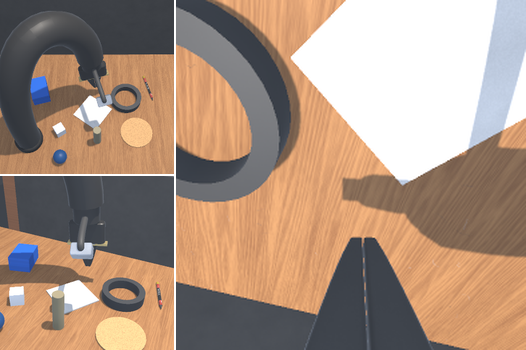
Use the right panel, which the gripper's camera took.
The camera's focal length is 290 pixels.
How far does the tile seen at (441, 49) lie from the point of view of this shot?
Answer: approx. 13.2cm
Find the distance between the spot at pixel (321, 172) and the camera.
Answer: approx. 18.0cm
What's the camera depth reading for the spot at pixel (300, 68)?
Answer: approx. 14.1cm
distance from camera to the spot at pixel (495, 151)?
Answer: approx. 16.3cm
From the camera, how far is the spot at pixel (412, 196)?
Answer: approx. 18.5cm
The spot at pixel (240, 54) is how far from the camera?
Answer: approx. 11.8cm
